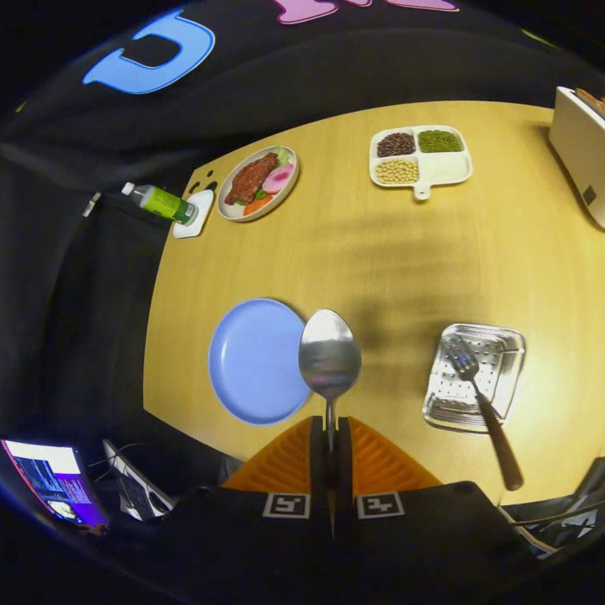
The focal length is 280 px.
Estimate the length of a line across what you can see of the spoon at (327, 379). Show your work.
Physical span ≈ 3.0 cm
Opposite edges: (309, 386), (361, 367)
Span in the image = √((361 − 309)² + (386 − 367)²) = 55 px
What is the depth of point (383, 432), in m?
0.315
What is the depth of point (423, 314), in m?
0.322
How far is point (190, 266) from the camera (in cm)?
55.7
